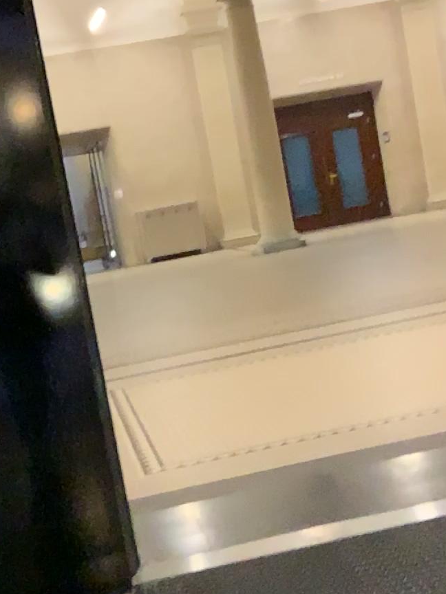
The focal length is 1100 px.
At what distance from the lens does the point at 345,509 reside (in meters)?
3.91

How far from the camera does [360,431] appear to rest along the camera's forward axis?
4.89 m

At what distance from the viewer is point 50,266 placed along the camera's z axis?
3.10 metres

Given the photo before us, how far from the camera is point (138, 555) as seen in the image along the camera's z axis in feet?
12.1

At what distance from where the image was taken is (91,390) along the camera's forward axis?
316cm

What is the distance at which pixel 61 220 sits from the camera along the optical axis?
3153mm

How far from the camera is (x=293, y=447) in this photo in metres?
4.81

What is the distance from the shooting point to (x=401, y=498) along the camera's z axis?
3897mm
